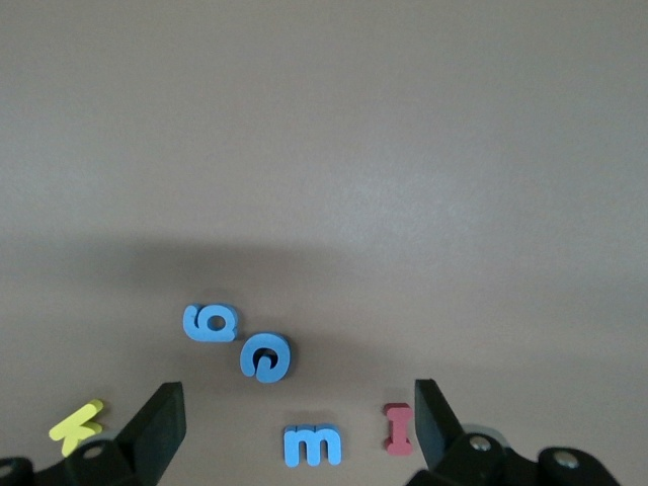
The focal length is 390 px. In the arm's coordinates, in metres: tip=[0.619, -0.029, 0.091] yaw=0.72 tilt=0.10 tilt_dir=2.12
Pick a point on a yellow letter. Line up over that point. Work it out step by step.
Yellow letter: at (76, 426)
Going straight down, the gripper lands at: (306, 333)
Error right in the picture ≈ -0.146 m
Error up in the picture ≈ -0.054 m
Picture right, in the arm's axes = (cos(yaw), sin(yaw)) = (cos(0.72), sin(0.72)) = (0.752, 0.659)
Picture up, in the arm's axes = (-sin(yaw), cos(yaw)) = (-0.659, 0.752)
Move = error right · picture right + error up · picture up = -0.146 · (0.752, 0.659) + (-0.054) · (-0.659, 0.752) = (-0.074, -0.137) m
Goal = tip + move = (0.619, -0.029) + (-0.074, -0.137) = (0.545, -0.166) m
Distance to move = √((-0.074)² + (-0.137)²) = 0.156 m
Already lined up (within 0.02 m)? 0.156 ≥ 0.02, so no
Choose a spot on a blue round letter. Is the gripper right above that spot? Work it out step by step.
Blue round letter: at (266, 357)
Going straight down, the gripper lands at: (306, 333)
Error right in the picture ≈ -0.026 m
Error up in the picture ≈ -0.013 m
Picture right, in the arm's axes = (cos(yaw), sin(yaw)) = (cos(0.72), sin(0.72)) = (0.752, 0.659)
Picture up, in the arm's axes = (-sin(yaw), cos(yaw)) = (-0.659, 0.752)
Move = error right · picture right + error up · picture up = -0.026 · (0.752, 0.659) + (-0.013) · (-0.659, 0.752) = (-0.011, -0.027) m
Goal = tip + move = (0.619, -0.029) + (-0.011, -0.027) = (0.608, -0.056) m
Distance to move = √((-0.011)² + (-0.027)²) = 0.029 m
Lined up (within 0.02 m)? 0.029 ≥ 0.02, so no
